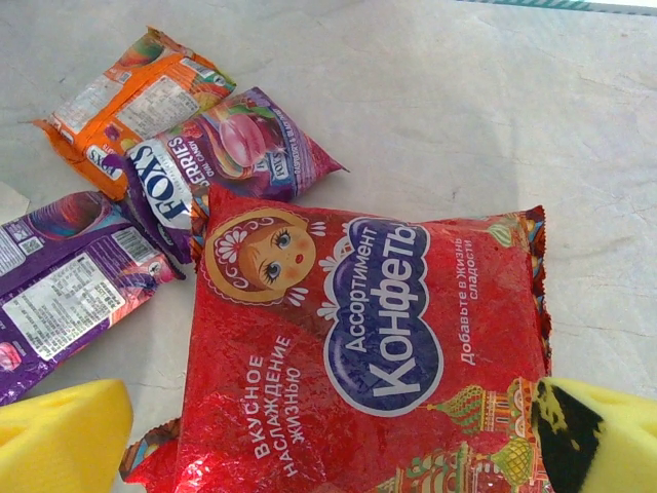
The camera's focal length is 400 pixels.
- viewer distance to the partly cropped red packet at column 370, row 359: 207 mm.
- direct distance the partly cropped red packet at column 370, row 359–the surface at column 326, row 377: 24 mm.
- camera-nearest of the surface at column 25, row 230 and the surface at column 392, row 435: The surface at column 392, row 435.
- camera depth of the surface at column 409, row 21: 410 mm.
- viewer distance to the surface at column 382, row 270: 232 mm.
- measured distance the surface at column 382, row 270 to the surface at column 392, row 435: 87 mm.
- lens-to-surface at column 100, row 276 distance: 279 mm.
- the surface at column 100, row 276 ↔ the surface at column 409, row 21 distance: 374 mm.
